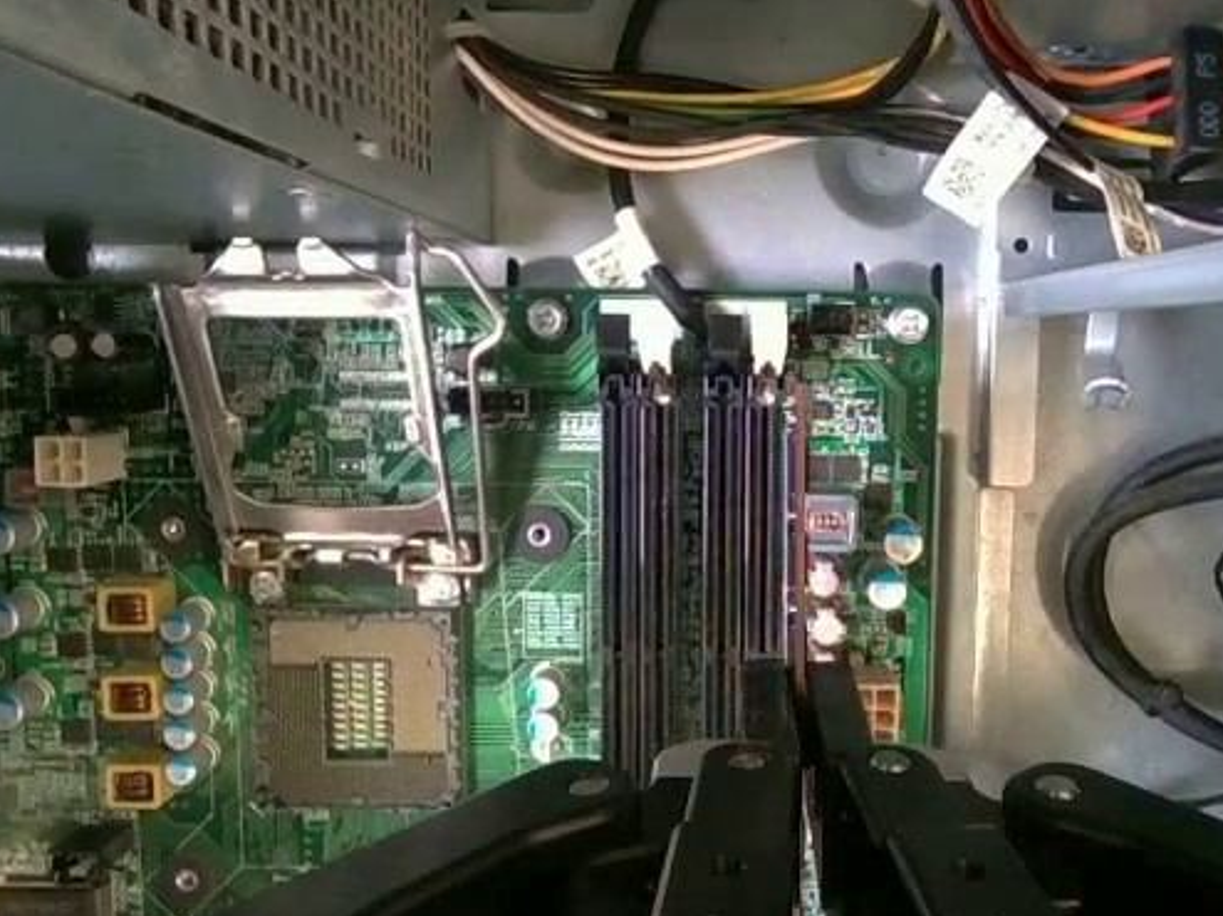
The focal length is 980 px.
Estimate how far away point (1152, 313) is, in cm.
20.8
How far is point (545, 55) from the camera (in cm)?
19.9
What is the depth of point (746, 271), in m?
0.203
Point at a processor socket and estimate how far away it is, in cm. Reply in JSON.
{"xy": [345, 699], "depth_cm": 20.0}
